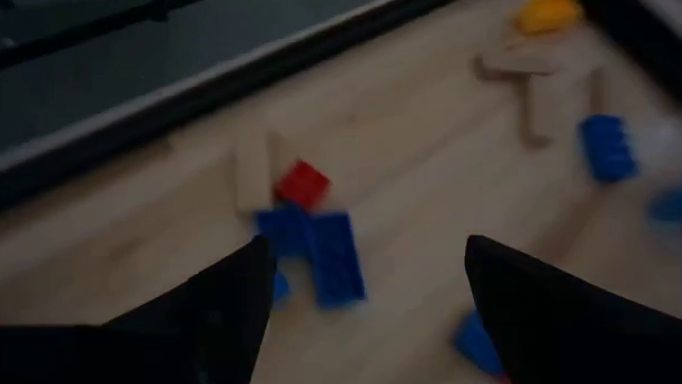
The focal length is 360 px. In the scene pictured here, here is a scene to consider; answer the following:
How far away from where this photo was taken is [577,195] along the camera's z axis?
337mm

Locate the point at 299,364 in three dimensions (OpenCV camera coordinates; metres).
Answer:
(-0.028, 0.116, 0.241)

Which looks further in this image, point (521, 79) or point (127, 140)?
point (521, 79)

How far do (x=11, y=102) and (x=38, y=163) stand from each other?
1253 mm

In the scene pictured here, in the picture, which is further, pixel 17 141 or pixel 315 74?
pixel 17 141

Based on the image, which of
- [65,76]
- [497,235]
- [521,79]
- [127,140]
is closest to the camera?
[127,140]

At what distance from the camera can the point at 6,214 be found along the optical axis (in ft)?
0.794

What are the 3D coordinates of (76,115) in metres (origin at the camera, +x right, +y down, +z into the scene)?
(-0.858, -0.248, 1.159)

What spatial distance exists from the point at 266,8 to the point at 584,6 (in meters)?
1.303

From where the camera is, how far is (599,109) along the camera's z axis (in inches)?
15.00

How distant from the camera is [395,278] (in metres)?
0.275

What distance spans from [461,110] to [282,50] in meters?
0.178

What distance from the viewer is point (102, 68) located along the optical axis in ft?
4.066

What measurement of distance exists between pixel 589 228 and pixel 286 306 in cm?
27.9

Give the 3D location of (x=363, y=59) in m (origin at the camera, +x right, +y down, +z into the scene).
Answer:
(0.022, -0.129, 0.351)

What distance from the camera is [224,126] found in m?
0.297

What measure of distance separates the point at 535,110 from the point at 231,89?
28.6 cm

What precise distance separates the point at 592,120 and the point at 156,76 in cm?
132.4

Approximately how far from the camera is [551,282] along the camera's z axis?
0.245 ft

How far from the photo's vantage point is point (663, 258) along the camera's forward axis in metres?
0.328

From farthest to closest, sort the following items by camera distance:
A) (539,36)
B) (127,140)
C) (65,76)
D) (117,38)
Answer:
(117,38) → (65,76) → (539,36) → (127,140)

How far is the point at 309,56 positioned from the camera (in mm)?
332
